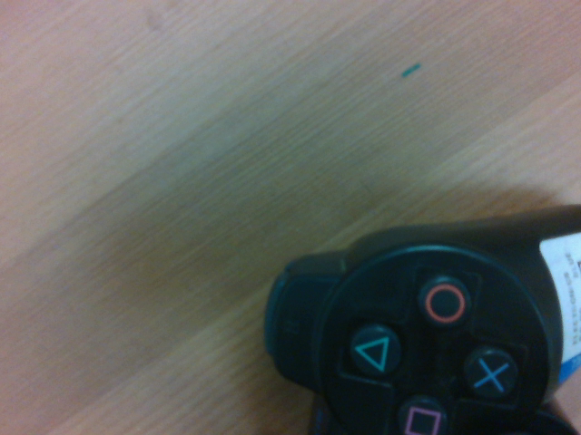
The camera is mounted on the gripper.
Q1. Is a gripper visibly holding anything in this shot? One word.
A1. No

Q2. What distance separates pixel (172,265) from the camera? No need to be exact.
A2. 5 inches.

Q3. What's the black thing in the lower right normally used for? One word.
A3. Gaming

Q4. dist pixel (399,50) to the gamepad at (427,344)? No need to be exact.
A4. 3 inches.

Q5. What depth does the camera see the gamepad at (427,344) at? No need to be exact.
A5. 4 inches.

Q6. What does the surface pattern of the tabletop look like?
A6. It has a light wood grain with fine diagonal lines.

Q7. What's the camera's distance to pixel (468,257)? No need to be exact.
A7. 4 inches.

